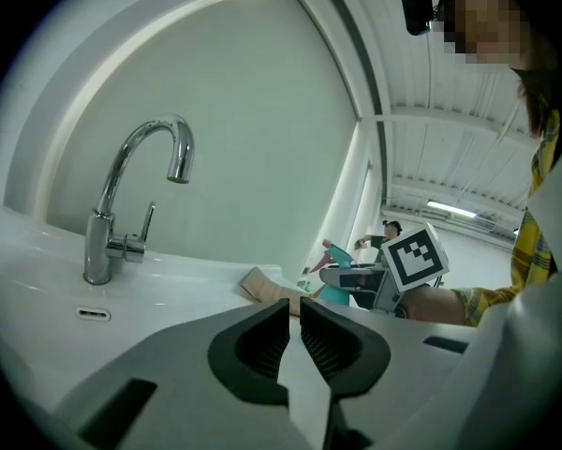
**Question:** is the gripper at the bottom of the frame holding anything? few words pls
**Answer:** No, nothing visible between the jaws

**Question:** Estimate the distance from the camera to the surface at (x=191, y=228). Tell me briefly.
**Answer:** Estimated at 461 mm.

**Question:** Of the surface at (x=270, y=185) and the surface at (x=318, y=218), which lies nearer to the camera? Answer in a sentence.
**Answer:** Pretty sure it's the surface at (x=270, y=185).

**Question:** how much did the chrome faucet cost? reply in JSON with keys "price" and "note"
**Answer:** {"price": null, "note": "can't tell the price from a photo"}

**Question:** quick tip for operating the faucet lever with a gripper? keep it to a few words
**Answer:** Nudge the lever gently, don't force it

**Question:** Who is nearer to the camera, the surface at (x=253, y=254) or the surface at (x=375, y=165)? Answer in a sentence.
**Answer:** The surface at (x=253, y=254) is closest.

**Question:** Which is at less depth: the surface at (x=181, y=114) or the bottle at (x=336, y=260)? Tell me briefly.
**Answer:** Looks like the bottle at (x=336, y=260).

